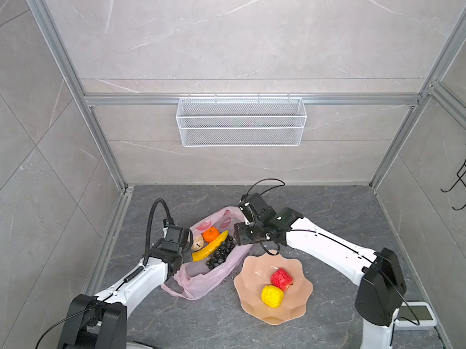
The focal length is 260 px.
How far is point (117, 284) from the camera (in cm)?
51.1
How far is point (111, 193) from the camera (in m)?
1.182
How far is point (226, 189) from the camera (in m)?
1.223
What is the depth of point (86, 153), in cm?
98.9
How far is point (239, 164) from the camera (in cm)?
118.0
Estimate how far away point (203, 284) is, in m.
0.865
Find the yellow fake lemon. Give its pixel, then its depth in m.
(271, 294), 0.838 m
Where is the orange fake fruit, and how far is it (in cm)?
(210, 234), 100.1 cm
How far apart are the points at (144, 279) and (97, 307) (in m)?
0.102
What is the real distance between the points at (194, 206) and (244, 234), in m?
0.443
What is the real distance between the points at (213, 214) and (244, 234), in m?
0.230
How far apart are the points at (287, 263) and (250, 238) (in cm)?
24.7
